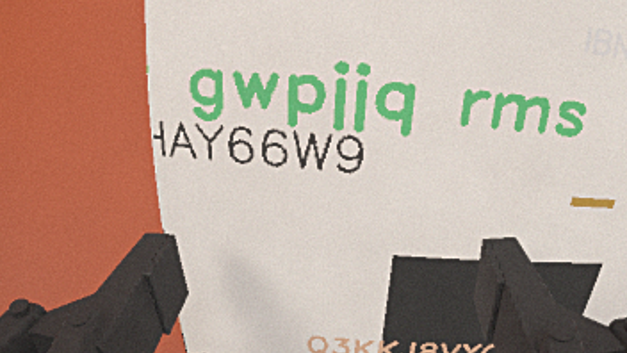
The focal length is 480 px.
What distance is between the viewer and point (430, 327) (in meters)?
0.136

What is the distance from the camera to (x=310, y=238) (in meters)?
0.127

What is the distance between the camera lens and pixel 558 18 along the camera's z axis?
0.094 m

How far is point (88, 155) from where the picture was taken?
153 mm

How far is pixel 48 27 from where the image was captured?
0.443 ft

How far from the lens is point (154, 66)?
112 millimetres

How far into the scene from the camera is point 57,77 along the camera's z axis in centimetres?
14.2

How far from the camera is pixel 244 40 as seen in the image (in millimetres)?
106
